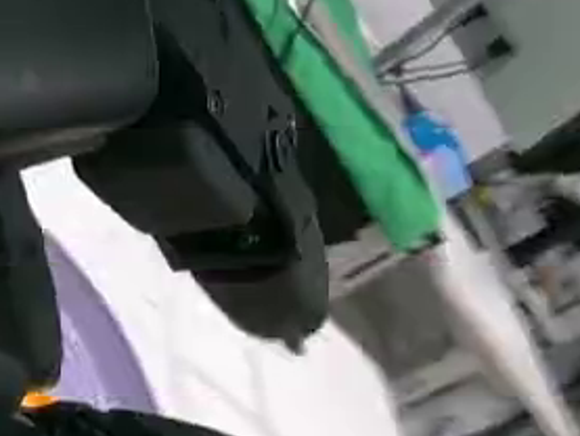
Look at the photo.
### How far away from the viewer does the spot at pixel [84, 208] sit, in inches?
17.9 inches

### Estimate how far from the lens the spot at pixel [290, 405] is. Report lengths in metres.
0.550 metres

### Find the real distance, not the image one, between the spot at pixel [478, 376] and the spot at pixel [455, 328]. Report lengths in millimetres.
168 millimetres

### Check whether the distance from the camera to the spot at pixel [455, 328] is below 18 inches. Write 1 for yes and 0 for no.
0

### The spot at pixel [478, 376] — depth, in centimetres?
128.1 centimetres

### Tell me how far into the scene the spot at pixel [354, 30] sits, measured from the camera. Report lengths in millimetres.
1246 millimetres

